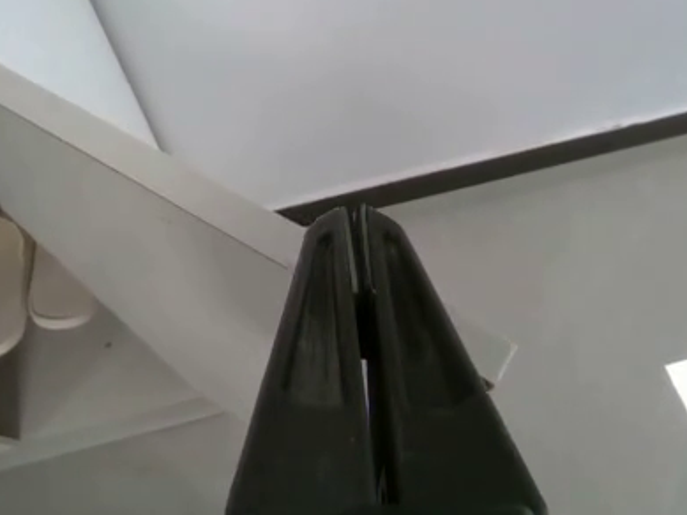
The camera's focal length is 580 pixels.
Which is nearest the camera out of the spot at pixel <516, 410> and the spot at pixel <52, 300>? the spot at pixel <52, 300>
Depth reading at the spot at pixel <122, 344>? Give it in cm. A rough figure will do. approx. 88 centimetres
Do you think the spot at pixel <57, 314> or the spot at pixel <550, 466> is closer to the camera? the spot at pixel <57, 314>
between the spot at pixel <55, 311> and the spot at pixel <11, 371> which is further from camera the spot at pixel <11, 371>
Could you tell me how far apart the spot at pixel <55, 311> and the spot at pixel <11, 371> really are? Give it in cm. A rough figure will do. approx. 35 centimetres
